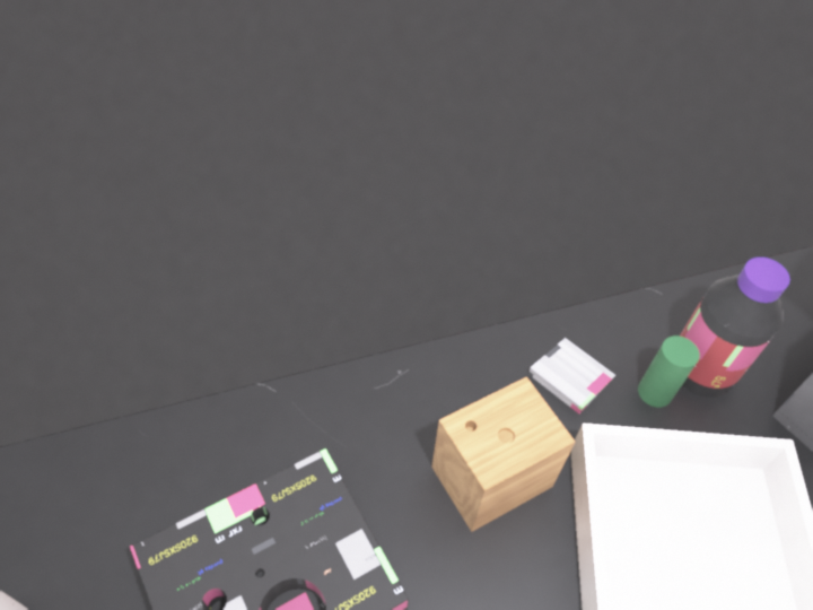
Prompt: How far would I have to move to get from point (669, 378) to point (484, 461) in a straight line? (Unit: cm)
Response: 17.4 cm.

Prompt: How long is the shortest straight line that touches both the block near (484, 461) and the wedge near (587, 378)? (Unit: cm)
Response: 4.8 cm.

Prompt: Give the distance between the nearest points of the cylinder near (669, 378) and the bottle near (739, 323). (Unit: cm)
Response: 0.9 cm.

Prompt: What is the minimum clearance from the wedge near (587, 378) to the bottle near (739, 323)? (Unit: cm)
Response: 4.7 cm.

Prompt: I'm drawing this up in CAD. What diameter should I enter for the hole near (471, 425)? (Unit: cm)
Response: 0.8 cm.

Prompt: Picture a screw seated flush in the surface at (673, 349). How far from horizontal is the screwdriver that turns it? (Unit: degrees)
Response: 90 degrees.

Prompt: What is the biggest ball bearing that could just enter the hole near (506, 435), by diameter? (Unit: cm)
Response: 1.2 cm.

